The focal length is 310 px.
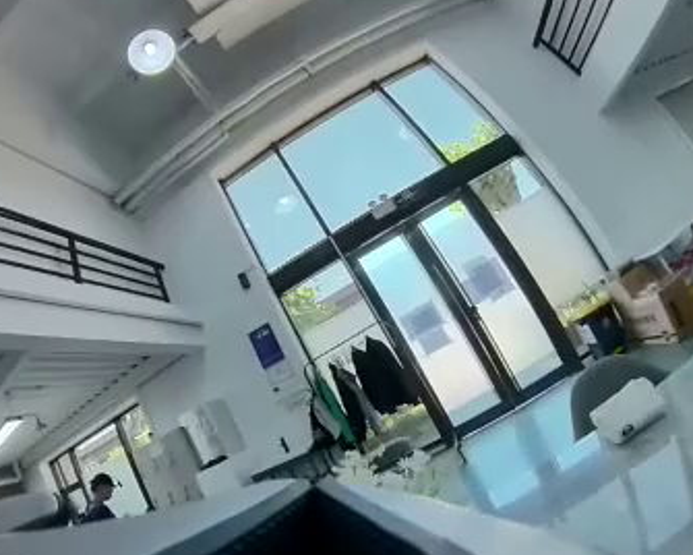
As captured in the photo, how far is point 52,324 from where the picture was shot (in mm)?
1739

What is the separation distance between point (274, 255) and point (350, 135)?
1.937 metres

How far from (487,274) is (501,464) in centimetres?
205.2

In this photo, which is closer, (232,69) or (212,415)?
(212,415)

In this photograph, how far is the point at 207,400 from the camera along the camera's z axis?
3273 millimetres

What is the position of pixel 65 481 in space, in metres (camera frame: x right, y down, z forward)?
(-5.264, 3.661, 3.679)

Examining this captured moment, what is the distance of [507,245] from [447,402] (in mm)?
1885

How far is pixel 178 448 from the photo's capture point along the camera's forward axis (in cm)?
281.6

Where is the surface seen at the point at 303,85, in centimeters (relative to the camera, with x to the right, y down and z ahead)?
(-55.2, -266.1, 403.3)

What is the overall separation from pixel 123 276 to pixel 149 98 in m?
2.684

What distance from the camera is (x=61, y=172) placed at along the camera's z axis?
9.916 ft

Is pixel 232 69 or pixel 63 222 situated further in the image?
pixel 232 69

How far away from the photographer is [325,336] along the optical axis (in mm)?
3521

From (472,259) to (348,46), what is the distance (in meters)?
3.175

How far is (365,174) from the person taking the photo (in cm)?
395.2

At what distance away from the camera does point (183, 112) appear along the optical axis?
14.054 ft

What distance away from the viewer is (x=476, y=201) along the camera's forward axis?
3.598m

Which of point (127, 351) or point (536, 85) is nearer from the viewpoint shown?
point (127, 351)

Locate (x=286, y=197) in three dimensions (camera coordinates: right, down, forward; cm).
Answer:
(-78.1, -106.8, 407.7)

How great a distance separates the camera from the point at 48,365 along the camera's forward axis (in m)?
2.284

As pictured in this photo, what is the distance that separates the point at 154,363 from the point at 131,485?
2.212m
